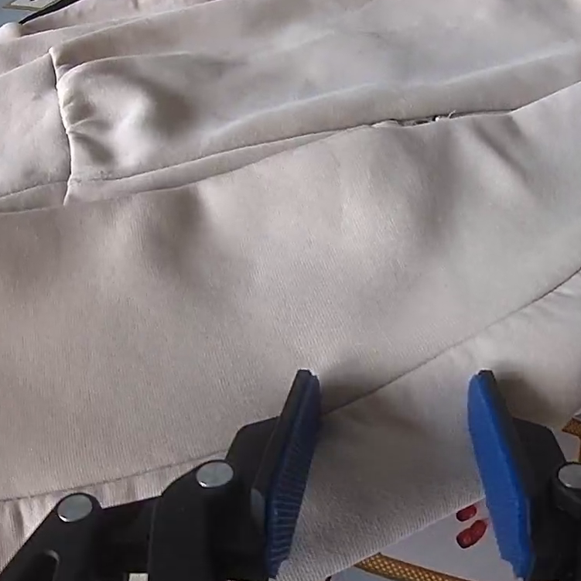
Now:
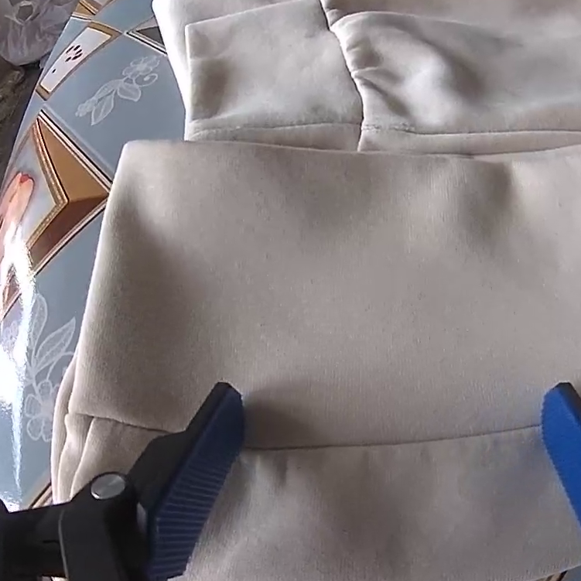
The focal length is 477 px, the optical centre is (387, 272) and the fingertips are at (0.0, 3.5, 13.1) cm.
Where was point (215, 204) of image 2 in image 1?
out of view
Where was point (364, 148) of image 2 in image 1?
[67, 203]
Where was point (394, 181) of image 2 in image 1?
[82, 229]
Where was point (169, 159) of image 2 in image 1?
out of view
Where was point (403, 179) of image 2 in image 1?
[89, 225]
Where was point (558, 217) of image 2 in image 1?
[248, 231]
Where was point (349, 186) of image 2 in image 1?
[41, 242]
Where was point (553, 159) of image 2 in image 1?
[238, 172]
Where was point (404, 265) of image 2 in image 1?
[96, 311]
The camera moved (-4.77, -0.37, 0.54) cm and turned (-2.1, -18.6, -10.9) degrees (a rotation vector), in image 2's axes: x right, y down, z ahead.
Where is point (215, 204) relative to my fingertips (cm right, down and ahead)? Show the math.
Match in image 1: out of view, so can't triangulate
Depth ≈ 13.5 cm
Right of the camera ≈ -5.1 cm
Down from the camera ≈ -2.1 cm
From the fingertips = (right, down, depth) - fingertips = (-5.1, -2.1, 13.5) - (0.0, 3.5, 13.1) = (-5.1, -5.6, 0.4) cm
Between the fingers? no
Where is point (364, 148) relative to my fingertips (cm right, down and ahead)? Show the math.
Match in image 1: (67, 203)
Lens distortion: too large to triangulate
Depth ≈ 15.9 cm
Right of the camera = (x - centre x) * depth / focal length = (364 - 387) * 15.9 / 477 = -0.8 cm
Down from the camera = (y - centre y) * depth / focal length = (148 - 272) * 15.9 / 477 = -4.1 cm
From the fingertips = (right, down, depth) - fingertips = (-0.8, -4.1, 15.9) - (0.0, 3.5, 13.1) = (-0.8, -7.6, 2.8) cm
Between the fingers? no
